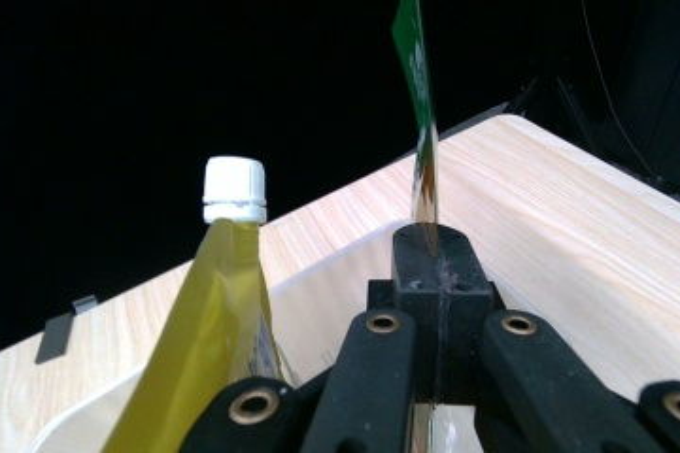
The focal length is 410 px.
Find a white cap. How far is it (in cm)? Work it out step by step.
Location: (237, 189)
Opposite edges: (234, 157), (234, 219)
Size in pixels = 219 − 157 = 62 px
Physical size ≈ 2.1 cm
Depth = focal length × physical size ÷ size in pixels = 410 × 2.1 ÷ 62 = 13.9 cm
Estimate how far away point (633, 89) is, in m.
1.154
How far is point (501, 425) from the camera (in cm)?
6.7
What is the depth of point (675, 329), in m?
0.279
